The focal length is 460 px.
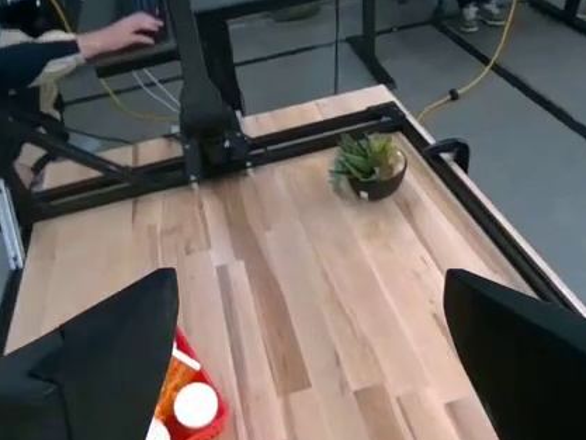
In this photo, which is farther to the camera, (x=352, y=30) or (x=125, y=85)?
(x=352, y=30)

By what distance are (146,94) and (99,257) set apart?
2423 mm

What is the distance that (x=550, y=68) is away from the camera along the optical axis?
2.64 meters

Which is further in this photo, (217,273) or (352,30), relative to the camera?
(352,30)

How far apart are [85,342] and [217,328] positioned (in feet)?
1.90

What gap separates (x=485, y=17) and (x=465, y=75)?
28.01 inches

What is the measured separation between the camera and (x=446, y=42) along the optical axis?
299.2 cm

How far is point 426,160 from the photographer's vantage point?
82.9 cm

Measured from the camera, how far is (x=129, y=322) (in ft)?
0.26

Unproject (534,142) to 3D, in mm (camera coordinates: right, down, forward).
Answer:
(1134, -364, 2178)

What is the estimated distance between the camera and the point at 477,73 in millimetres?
2673

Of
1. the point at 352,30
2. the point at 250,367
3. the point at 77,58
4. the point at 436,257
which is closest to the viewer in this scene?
the point at 250,367

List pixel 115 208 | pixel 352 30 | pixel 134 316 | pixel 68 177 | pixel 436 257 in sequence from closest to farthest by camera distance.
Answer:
pixel 134 316 → pixel 436 257 → pixel 115 208 → pixel 68 177 → pixel 352 30

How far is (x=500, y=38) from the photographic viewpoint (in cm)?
294.0

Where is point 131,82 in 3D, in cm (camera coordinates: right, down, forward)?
(-109.7, -93.4, 303.1)

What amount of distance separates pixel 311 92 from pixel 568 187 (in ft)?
4.72

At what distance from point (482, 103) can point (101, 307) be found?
2.67 metres

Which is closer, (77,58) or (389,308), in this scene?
(389,308)

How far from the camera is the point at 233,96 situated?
127.7 cm

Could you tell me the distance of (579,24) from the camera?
2919 mm

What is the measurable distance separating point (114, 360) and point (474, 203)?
2.416ft

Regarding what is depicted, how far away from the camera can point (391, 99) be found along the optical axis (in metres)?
0.98

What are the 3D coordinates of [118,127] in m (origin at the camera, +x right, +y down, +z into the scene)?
(-1.033, -0.550, 2.653)
